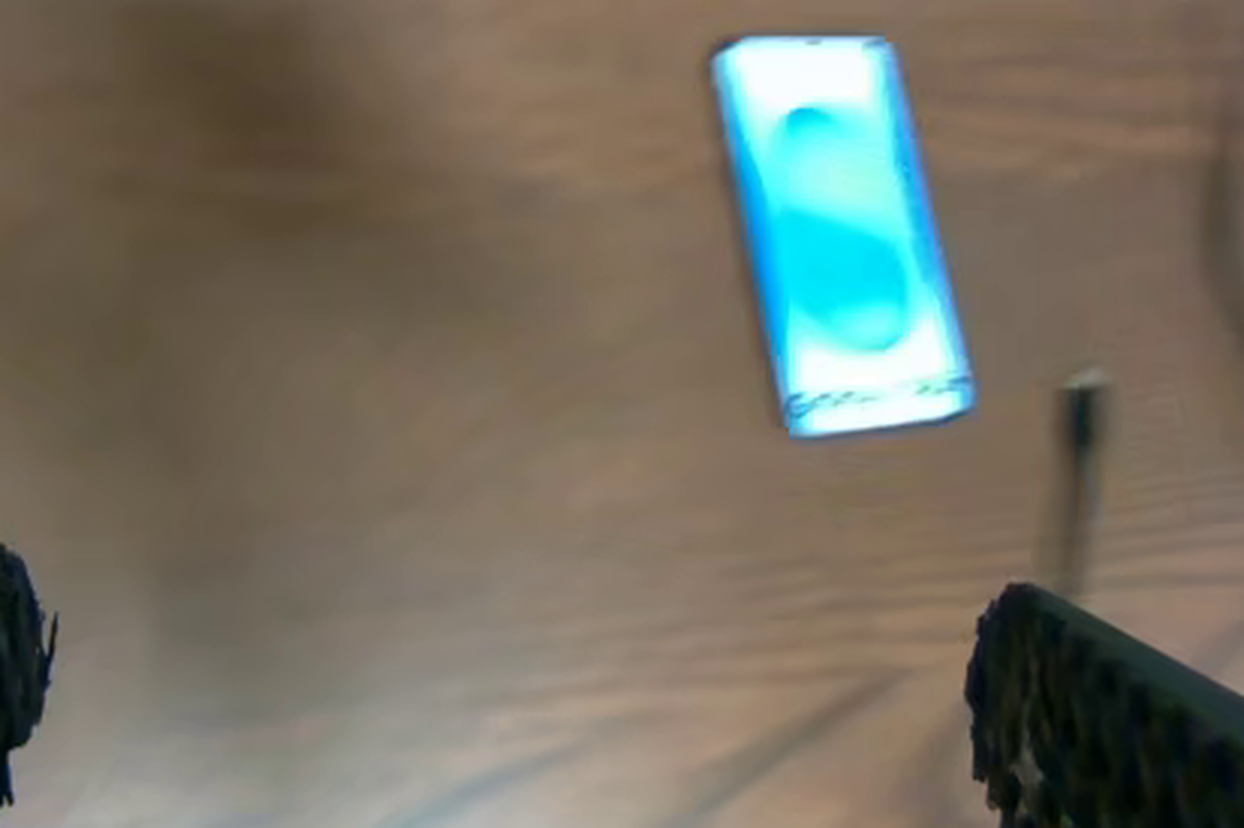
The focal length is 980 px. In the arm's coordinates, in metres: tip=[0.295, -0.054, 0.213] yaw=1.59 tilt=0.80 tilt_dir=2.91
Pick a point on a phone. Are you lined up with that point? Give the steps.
Phone: at (838, 218)
Going straight down, the gripper lands at: (321, 620)
Error right in the picture ≈ 0.183 m
Error up in the picture ≈ 0.148 m
Picture right, in the arm's axes = (cos(yaw), sin(yaw)) = (cos(1.59), sin(1.59)) = (-0.019, 1.000)
Picture up, in the arm's axes = (-sin(yaw), cos(yaw)) = (-1.000, -0.019)
Move = error right * picture right + error up * picture up = 0.183 * (-0.019, 1.000) + 0.148 * (-1.000, -0.019) = (-0.151, 0.180) m
Goal = tip + move = (0.295, -0.054) + (-0.151, 0.180) = (0.144, 0.126) m
Distance to move = sqrt((-0.151)^2 + 0.180^2) = 0.235 m
Lined up (within 0.02 m)? 0.235 >= 0.02, so no
